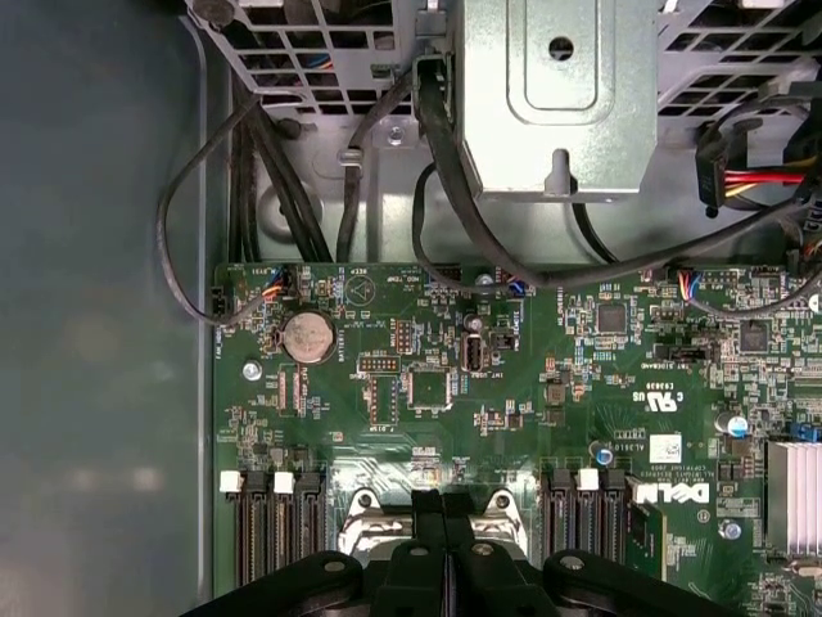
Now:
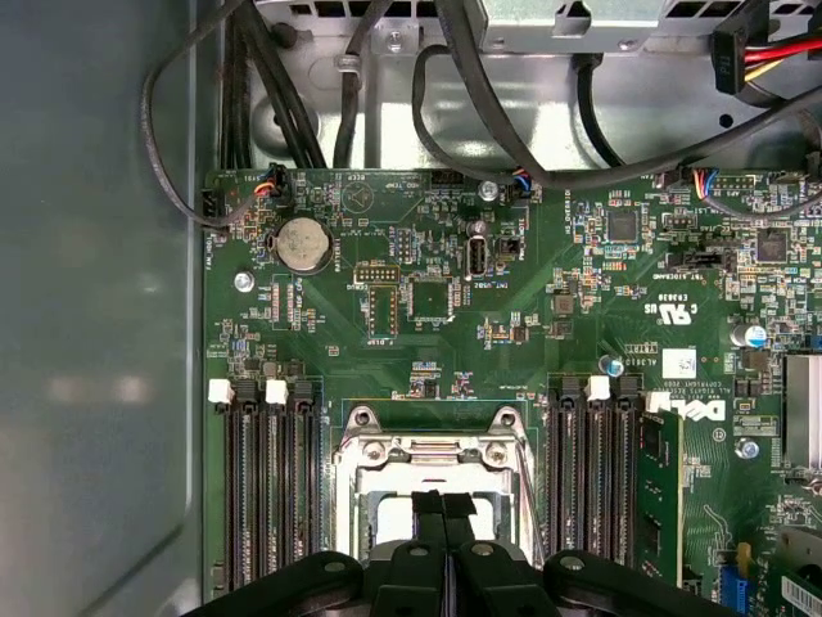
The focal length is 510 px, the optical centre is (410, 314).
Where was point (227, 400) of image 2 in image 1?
[237, 489]
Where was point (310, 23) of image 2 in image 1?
[314, 118]
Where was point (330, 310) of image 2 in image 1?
[334, 398]
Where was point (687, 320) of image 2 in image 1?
[673, 407]
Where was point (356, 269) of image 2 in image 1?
[359, 359]
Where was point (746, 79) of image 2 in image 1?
[727, 195]
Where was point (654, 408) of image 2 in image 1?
[640, 498]
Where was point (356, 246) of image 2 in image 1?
[359, 337]
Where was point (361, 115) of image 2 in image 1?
[363, 204]
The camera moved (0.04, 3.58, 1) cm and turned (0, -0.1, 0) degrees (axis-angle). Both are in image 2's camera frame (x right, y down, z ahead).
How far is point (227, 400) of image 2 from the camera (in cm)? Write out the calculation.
Same point in image 1: (237, 489)
Lens distortion: small
With the camera's turn undone = (237, 489) rotated by (0, 0.1, 0) degrees = (238, 489)
Disparity in y = 489 - 400 = 89 px
Pixels from centre = 489 - 314 = 175 px
Depth = (focal length * move down - pixels from centre * move ahead) / disparity = (510 * 3.58 - 175 * 1) / 89 = (1825.8 - 175) / 89 = 1650.8 / 89 = 18.5 cm
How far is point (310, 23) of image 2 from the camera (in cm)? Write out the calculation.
Same point in image 1: (314, 118)
Lens distortion: small
With the camera's turn undone = (314, 118) rotated by (0, 0.1, 0) degrees = (315, 118)
Disparity in y = 118 - 23 = 95 px
Pixels from centre = 118 - 314 = -196 px
Depth = (focal length * move down - pixels from centre * move ahead) / disparity = (510 * 3.58 - (-196) * 1) / 95 = (1825.8 - (-196)) / 95 = 2021.8 / 95 = 21.3 cm
